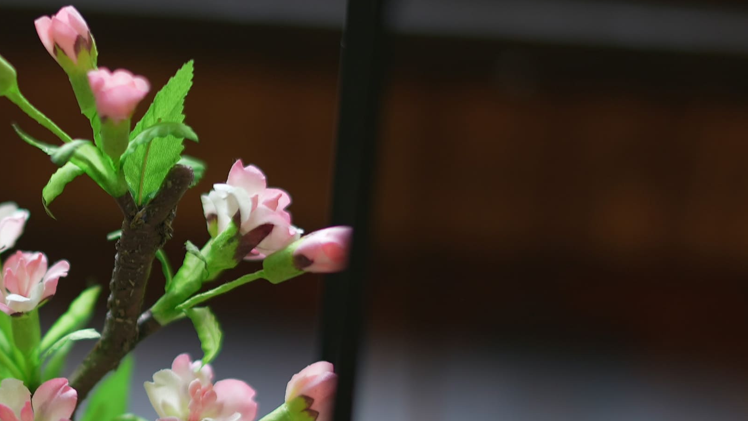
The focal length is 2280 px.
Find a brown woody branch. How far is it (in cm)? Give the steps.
Position in the image: (133, 277)
Edges: (82, 397), (174, 166)
Size in pixels = √((174 - 82)² + (397 - 166)²) = 249 px
Physical size ≈ 6.5 cm
Distance from the camera = focal length × physical size / size in pixels = 2280 × 6.5 / 249 = 59.5 cm
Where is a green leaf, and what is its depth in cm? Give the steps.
Position in the image: (160, 148)
Edges: (135, 200), (188, 61)
Size in pixels = √((188 - 135)² + (200 - 61)²) = 149 px
Physical size ≈ 3.7 cm
Distance from the camera = focal length × physical size / size in pixels = 2280 × 3.7 / 149 = 56.6 cm
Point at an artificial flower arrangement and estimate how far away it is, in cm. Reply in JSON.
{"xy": [95, 395], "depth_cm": 62.7}
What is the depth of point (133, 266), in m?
0.59
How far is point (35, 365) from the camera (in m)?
0.61
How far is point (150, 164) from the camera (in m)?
0.57
